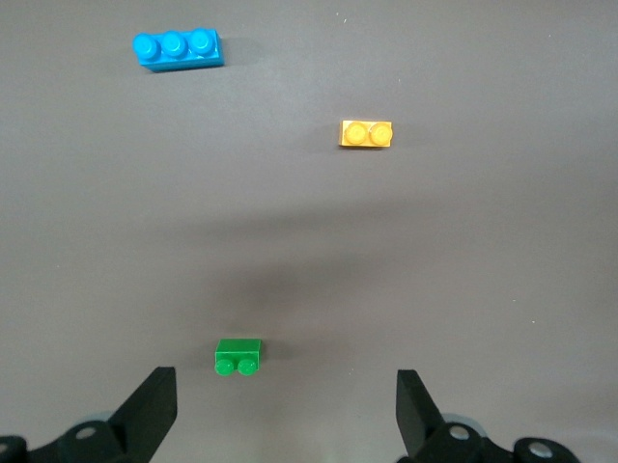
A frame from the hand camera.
Q: Ignore everything else; how wide is the green brick at (x=238, y=356)?
A: Probably around 2.6 inches.
Q: What's the 3D distance the green brick at (x=238, y=356) to the yellow block at (x=366, y=133)?
A: The distance is about 14.1 inches.
Q: what is distance of the green brick at (x=238, y=356) to the camera
A: Estimated at 21.4 inches.
Q: How far does the blue three-stud brick at (x=179, y=49) lie from the point of view of this shot?
A: I'd estimate 16.4 inches.
